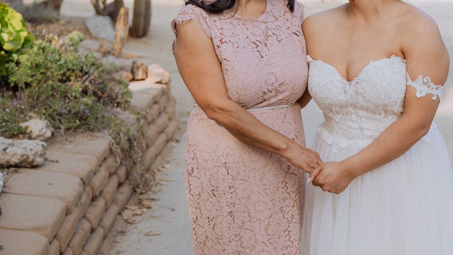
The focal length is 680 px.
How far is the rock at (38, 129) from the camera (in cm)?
442.6
